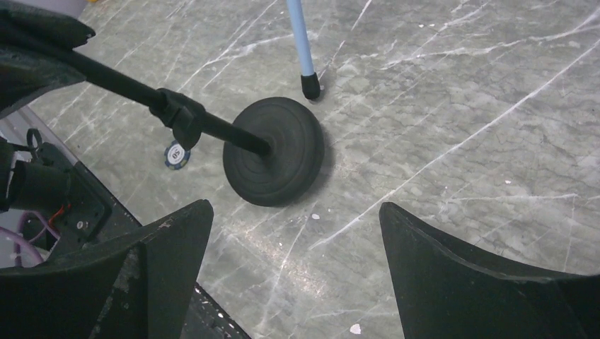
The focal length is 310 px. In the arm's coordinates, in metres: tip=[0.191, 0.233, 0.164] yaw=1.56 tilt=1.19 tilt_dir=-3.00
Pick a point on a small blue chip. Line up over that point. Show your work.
Small blue chip: pixel (175, 155)
Going straight down, the gripper lands at: (359, 232)
Gap right in the picture ≈ -0.227 m
Gap up in the picture ≈ 0.102 m
Picture right, in the arm's axes = (cos(yaw), sin(yaw)) = (cos(1.56), sin(1.56)) = (0.011, 1.000)
Picture up, in the arm's axes = (-sin(yaw), cos(yaw)) = (-1.000, 0.011)
Move = gap right × picture right + gap up × picture up = -0.227 × (0.011, 1.000) + 0.102 × (-1.000, 0.011) = (-0.104, -0.226) m
Goal = tip + move = (0.191, 0.233) + (-0.104, -0.226) = (0.087, 0.007) m
Distance to move = √((-0.104)² + (-0.226)²) = 0.249 m
Lined up before moving (within 0.02 m)? 0.249 ≥ 0.02, so no
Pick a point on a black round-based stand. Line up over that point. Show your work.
Black round-based stand: pixel (272, 178)
Going straight down, the gripper lands at: (359, 232)
Gap right in the picture ≈ -0.077 m
Gap up in the picture ≈ 0.051 m
Picture right, in the arm's axes = (cos(yaw), sin(yaw)) = (cos(1.56), sin(1.56)) = (0.011, 1.000)
Picture up, in the arm's axes = (-sin(yaw), cos(yaw)) = (-1.000, 0.011)
Move = gap right × picture right + gap up × picture up = -0.077 × (0.011, 1.000) + 0.051 × (-1.000, 0.011) = (-0.052, -0.076) m
Goal = tip + move = (0.191, 0.233) + (-0.052, -0.076) = (0.139, 0.157) m
Distance to move = √((-0.052)² + (-0.076)²) = 0.092 m
Lined up before moving (within 0.02 m)? 0.092 ≥ 0.02, so no
